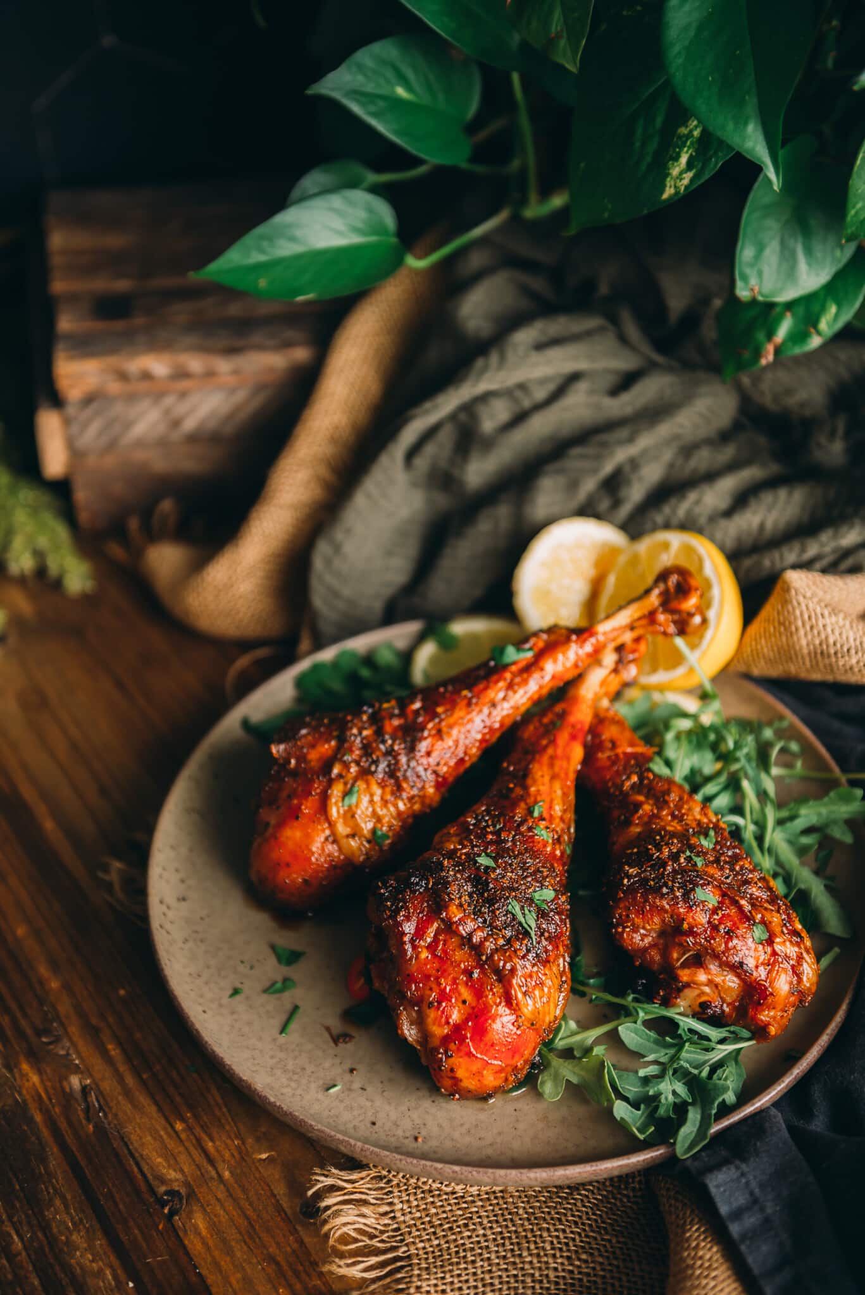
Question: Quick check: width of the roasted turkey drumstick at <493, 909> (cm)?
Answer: Just about 6.8 cm.

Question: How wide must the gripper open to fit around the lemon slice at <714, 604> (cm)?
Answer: 6.3 cm

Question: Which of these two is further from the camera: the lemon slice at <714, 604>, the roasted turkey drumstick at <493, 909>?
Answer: The more distant is the lemon slice.

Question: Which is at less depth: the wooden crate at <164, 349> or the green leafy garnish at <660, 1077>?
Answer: It looks like the green leafy garnish is nearer.

